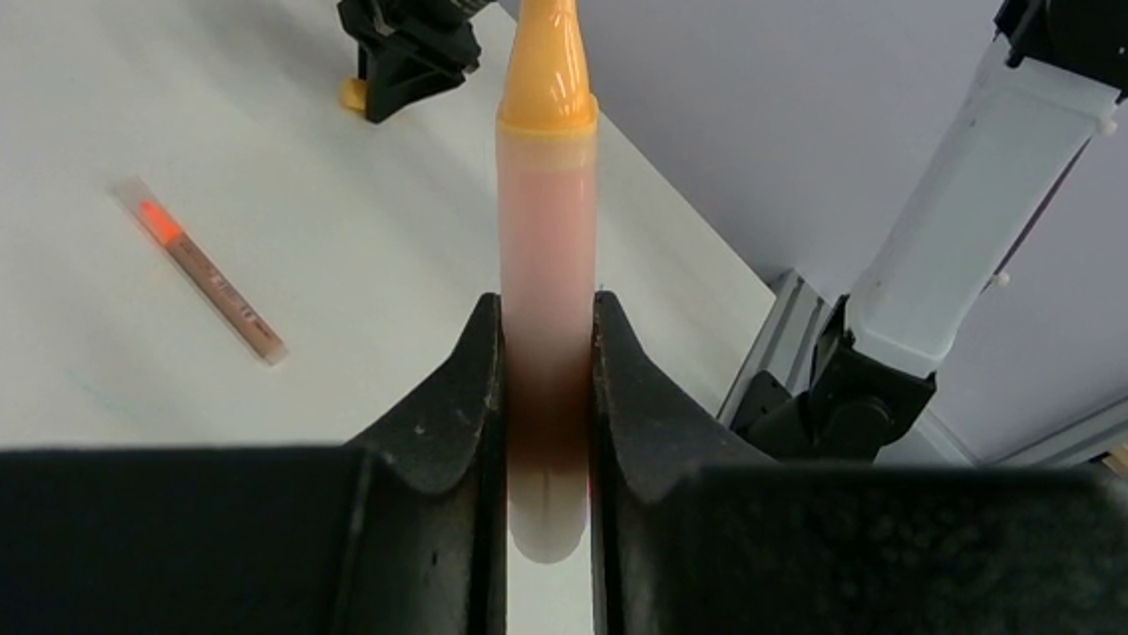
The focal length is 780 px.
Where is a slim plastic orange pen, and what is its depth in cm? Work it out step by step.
Location: (548, 190)
Edges: (500, 240), (593, 240)
Size in pixels = 593 − 500 = 93 px
Physical size ≈ 1.4 cm
Depth = focal length × physical size / size in pixels = 780 × 1.4 / 93 = 11.7 cm
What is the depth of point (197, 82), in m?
0.472
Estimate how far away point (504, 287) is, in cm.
11.8
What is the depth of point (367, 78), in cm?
54.8
